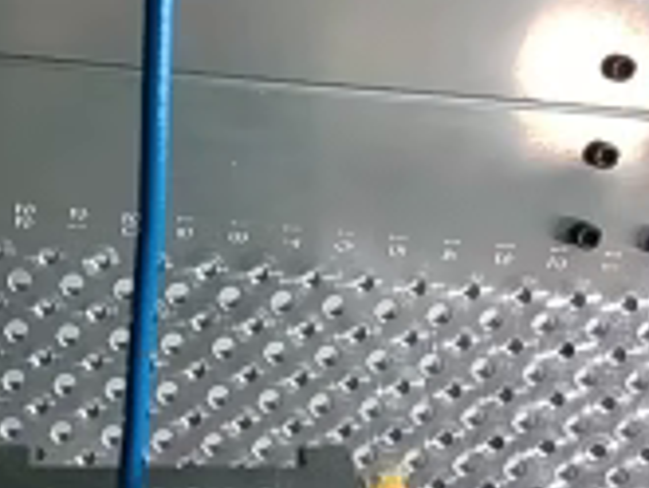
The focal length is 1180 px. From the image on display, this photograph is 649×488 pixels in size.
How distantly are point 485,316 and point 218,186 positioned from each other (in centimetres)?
11.6

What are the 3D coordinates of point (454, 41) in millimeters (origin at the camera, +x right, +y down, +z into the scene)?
(44, -71, 439)

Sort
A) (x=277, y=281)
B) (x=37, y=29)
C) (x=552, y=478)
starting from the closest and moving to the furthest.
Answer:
(x=37, y=29), (x=277, y=281), (x=552, y=478)

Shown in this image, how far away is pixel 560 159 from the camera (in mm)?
455

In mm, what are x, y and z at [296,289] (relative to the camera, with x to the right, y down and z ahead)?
(-10, 17, 450)

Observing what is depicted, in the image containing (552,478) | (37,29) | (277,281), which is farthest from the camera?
(552,478)

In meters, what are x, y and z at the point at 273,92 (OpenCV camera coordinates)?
(-0.019, -0.054, 0.432)

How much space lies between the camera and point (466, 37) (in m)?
0.439

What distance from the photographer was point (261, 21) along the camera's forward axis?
427 mm

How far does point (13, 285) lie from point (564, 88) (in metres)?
0.212

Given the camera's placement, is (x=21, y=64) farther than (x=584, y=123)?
No

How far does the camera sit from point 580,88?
0.450 metres

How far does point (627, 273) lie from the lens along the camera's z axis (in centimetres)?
46.9

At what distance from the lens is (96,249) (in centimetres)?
43.5

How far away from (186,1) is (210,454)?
17.1 centimetres

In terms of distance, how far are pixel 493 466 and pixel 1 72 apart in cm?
24.3

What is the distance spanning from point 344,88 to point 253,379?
114 mm

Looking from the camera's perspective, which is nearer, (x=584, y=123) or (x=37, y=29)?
(x=37, y=29)

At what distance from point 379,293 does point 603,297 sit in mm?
84

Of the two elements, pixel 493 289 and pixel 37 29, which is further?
pixel 493 289

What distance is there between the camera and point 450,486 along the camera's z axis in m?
0.478

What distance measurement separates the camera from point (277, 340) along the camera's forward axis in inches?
17.89

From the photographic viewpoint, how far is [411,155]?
0.446 m
